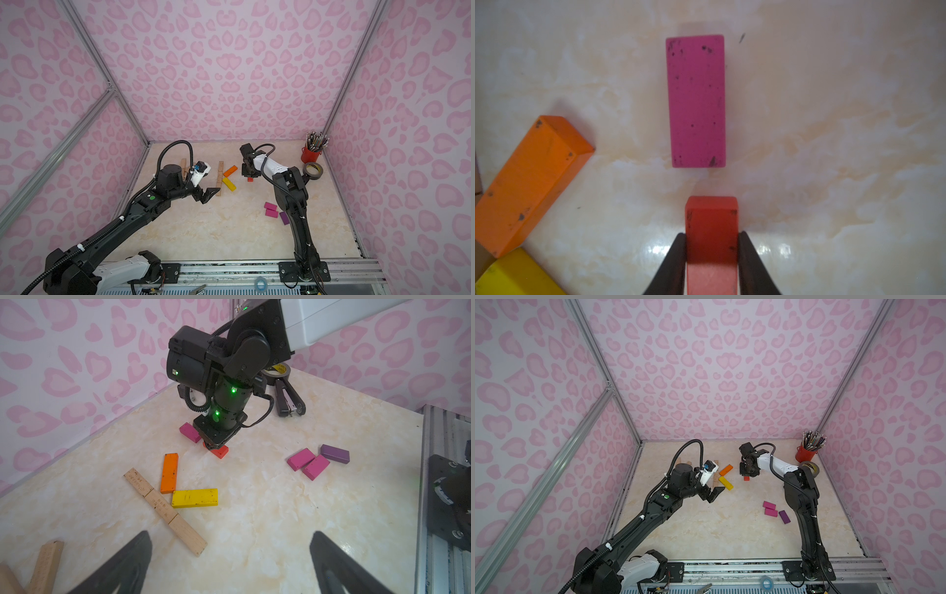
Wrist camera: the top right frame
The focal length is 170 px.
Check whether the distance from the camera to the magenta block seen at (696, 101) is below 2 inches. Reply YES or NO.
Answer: NO
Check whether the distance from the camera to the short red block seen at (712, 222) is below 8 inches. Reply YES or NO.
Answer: YES
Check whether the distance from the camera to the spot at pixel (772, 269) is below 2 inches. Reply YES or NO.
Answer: NO
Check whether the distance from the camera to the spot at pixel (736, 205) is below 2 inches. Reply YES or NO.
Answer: NO
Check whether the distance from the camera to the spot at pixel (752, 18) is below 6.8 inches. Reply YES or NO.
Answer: YES
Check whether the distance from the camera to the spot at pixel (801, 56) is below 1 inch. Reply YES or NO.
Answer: NO
